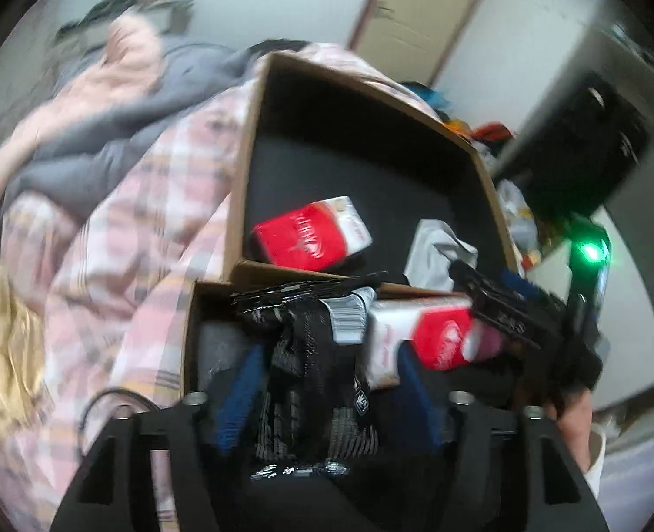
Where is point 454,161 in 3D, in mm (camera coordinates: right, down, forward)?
(189, -157, 345)

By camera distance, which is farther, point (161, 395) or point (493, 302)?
point (493, 302)

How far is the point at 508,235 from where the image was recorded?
0.281 meters

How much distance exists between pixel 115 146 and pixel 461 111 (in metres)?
2.292

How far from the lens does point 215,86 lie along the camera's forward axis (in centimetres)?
37.1

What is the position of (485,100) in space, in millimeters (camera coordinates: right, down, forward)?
(1187, -1256, 1459)

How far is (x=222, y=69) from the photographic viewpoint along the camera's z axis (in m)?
0.395

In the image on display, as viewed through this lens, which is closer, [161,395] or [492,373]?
[161,395]

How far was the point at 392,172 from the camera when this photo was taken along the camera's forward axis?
13.47 inches

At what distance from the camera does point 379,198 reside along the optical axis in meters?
0.308

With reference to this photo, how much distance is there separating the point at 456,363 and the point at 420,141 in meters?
0.287

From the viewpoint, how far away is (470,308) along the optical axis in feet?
0.537

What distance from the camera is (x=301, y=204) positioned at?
0.831 feet

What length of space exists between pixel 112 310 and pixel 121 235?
0.077 metres

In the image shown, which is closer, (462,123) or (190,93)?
(190,93)

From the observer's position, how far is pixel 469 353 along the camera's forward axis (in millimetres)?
164

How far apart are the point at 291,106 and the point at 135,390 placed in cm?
29.9

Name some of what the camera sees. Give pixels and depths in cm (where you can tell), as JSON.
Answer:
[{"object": "snack packet", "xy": [312, 364]}, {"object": "red-and-white tissue pack", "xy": [430, 338], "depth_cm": 15.0}, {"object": "grey cloth", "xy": [434, 250], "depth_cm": 30.6}, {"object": "brown-edged box", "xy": [238, 207]}]
